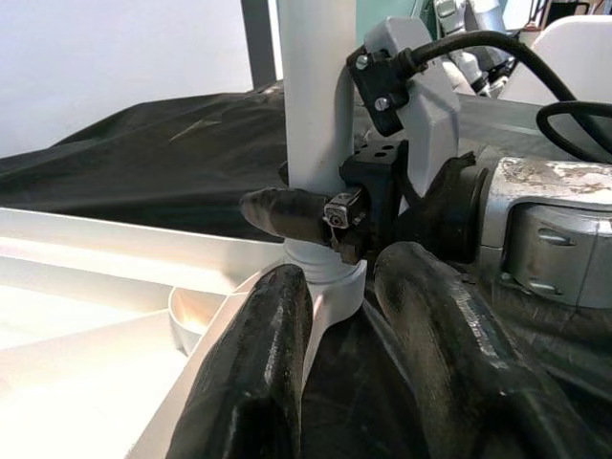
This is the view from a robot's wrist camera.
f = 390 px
how far away is the spot at [264, 223] from the camera in this shot
A) 21 cm B) 10 cm
A

how far away is the spot at [335, 398] from the camera in this shot
A) 42 cm B) 20 cm
B

how far away is the spot at [533, 285] from the camera in this shot
A) 10 cm B) 6 cm C) 4 cm D) 16 cm
D

